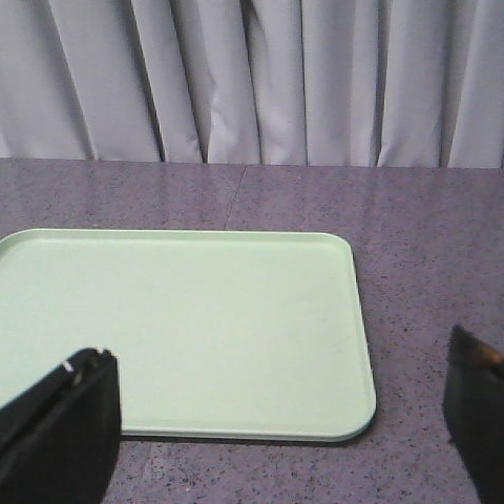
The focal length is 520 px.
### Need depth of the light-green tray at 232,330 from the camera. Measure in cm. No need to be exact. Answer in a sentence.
Looking through the camera, the light-green tray at 232,330 is about 45 cm away.

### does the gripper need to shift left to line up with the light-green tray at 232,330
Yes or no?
yes

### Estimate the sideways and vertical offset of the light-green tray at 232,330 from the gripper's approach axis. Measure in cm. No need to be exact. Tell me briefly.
Move the gripper 4 cm left and 16 cm down.

